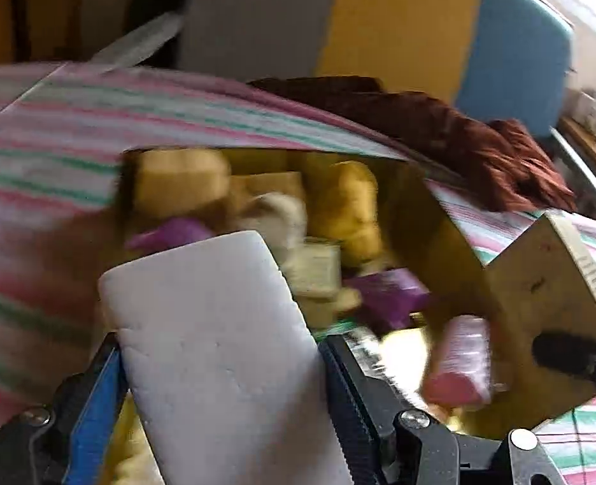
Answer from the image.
- Any white foam block in view? Answer yes or no.
= Yes.
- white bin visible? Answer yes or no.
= No.
